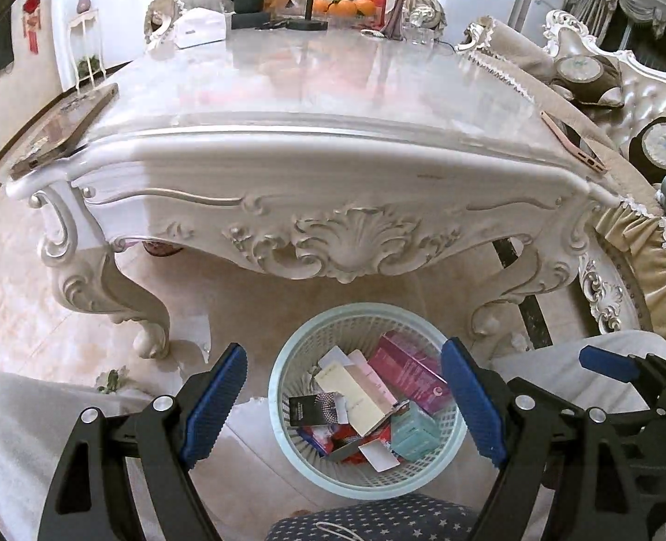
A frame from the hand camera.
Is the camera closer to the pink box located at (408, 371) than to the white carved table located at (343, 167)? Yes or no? no
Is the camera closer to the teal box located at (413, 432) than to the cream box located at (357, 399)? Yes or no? yes
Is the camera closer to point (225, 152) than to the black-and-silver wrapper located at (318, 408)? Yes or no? yes
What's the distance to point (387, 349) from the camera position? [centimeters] 37.7
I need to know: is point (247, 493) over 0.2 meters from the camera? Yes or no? yes
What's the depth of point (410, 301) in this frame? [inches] 25.9
